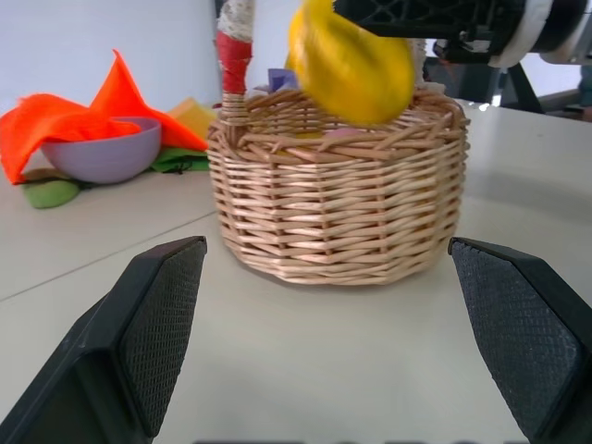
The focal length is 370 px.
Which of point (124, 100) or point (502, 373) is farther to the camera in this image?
point (124, 100)

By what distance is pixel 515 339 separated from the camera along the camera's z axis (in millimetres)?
73

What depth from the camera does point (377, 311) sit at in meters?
0.238

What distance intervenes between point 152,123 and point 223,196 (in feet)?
0.793

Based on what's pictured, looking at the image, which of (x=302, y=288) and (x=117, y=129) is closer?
(x=302, y=288)

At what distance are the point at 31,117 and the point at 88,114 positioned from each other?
69mm

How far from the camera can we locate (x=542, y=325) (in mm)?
65

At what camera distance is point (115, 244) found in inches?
12.46

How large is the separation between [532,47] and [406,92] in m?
0.076

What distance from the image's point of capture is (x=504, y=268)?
76 millimetres

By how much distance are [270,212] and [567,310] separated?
0.182 metres

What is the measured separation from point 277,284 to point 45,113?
34.1 centimetres

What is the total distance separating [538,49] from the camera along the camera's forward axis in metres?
0.230

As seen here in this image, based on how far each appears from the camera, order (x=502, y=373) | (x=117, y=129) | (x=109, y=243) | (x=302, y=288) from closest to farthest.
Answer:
(x=502, y=373) → (x=302, y=288) → (x=109, y=243) → (x=117, y=129)

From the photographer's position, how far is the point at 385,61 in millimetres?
230

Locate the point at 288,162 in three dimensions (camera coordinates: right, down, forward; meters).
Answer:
(-0.005, -0.036, 0.213)

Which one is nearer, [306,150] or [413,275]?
[306,150]

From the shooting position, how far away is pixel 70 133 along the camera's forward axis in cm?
37.0

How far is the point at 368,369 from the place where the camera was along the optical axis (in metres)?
0.199

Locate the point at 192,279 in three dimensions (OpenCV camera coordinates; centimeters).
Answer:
(-2.6, 1.4, 9.3)

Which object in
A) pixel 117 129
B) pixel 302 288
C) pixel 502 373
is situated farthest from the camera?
pixel 117 129

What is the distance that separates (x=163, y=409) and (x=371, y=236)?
6.89 inches

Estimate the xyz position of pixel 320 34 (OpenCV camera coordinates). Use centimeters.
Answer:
(1.5, -11.7, 22.4)
